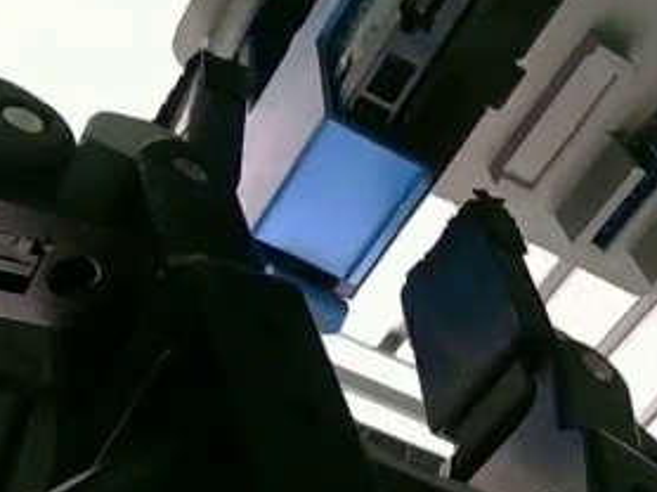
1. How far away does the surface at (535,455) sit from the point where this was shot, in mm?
109 millimeters
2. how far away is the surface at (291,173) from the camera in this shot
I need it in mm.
160 millimeters
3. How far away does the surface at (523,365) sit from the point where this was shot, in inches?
5 inches
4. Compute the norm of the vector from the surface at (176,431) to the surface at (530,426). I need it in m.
0.05 meters
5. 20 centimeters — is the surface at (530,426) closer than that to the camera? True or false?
true
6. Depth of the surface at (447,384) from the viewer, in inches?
5 inches
